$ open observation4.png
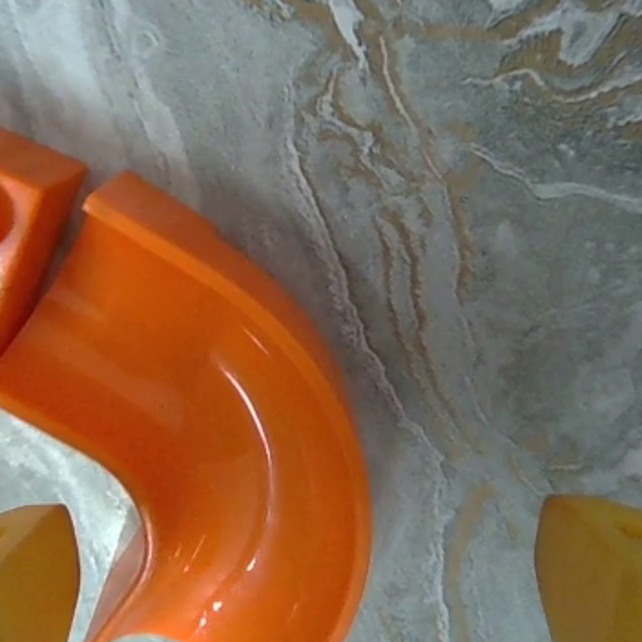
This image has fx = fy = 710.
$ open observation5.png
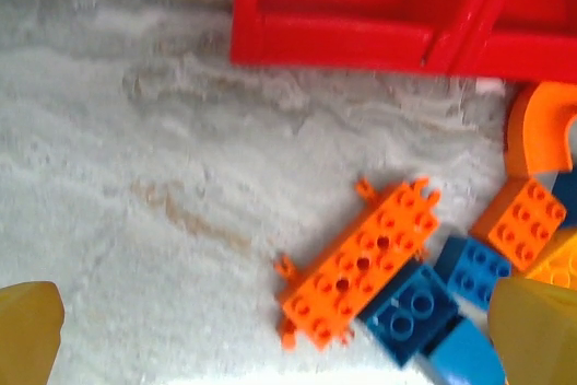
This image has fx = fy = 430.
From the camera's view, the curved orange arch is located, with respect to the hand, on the right.
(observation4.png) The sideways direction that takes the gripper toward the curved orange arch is left.
